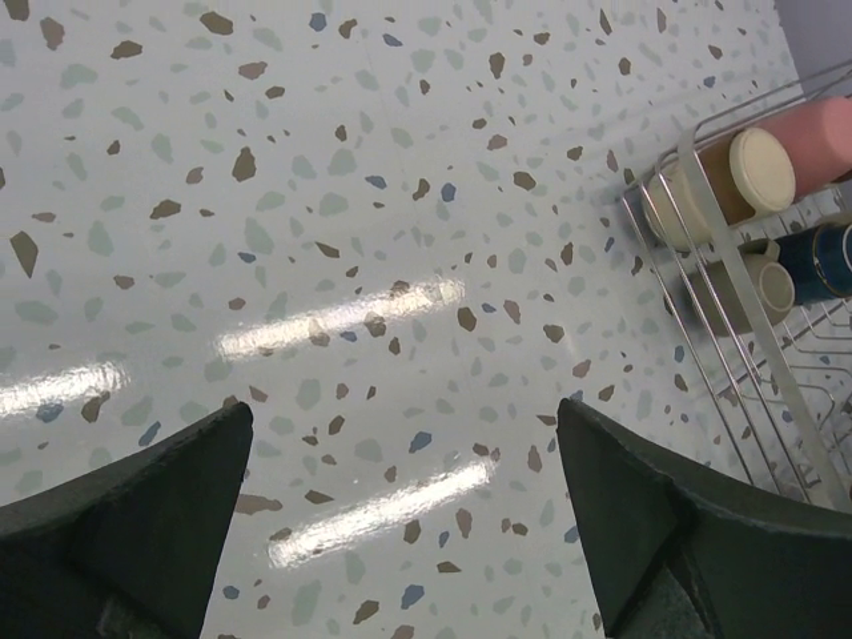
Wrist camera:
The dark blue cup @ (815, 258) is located forty-two centimetres from the end effector's fingertips.
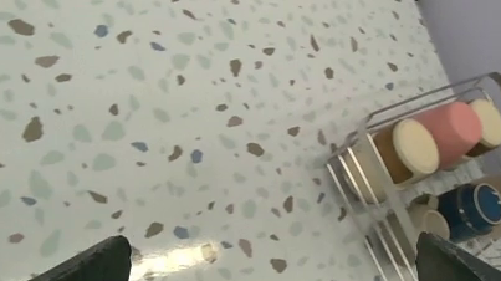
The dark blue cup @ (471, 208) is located forty-five centimetres from the end effector's fingertips.
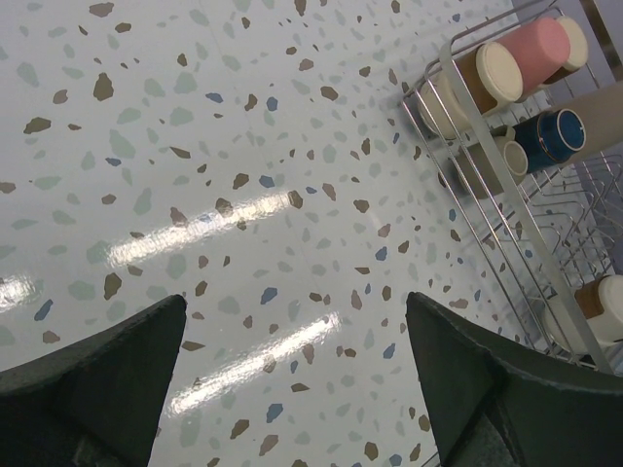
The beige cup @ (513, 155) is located thirty-seven centimetres from the end effector's fingertips.
